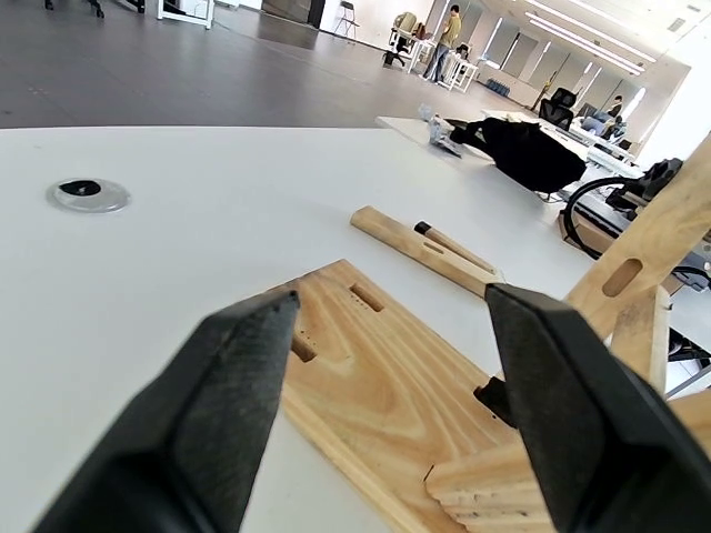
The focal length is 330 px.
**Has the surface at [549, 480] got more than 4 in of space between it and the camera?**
Nope.

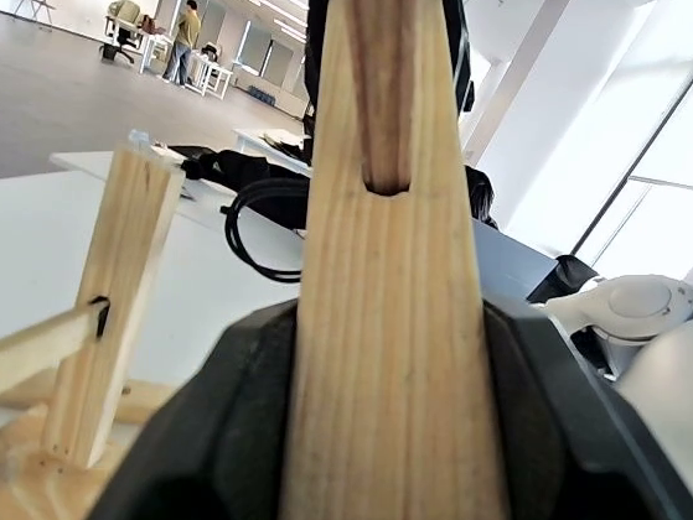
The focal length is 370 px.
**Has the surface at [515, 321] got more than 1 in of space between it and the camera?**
Yep.

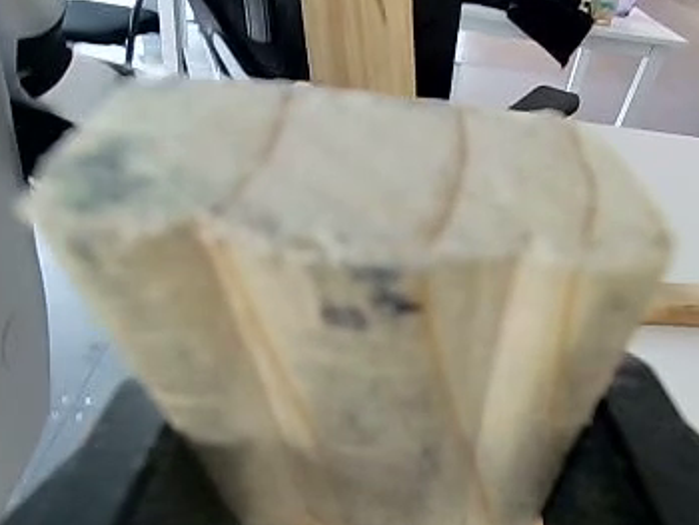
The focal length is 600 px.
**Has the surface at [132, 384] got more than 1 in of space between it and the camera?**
Yep.

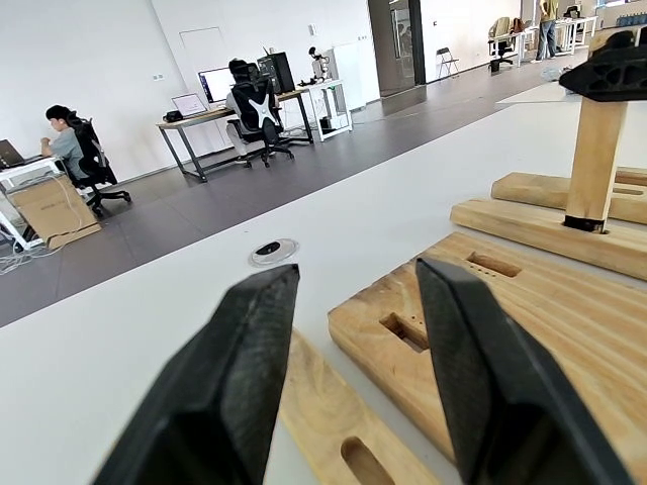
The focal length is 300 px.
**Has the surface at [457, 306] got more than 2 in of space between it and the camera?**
Yep.

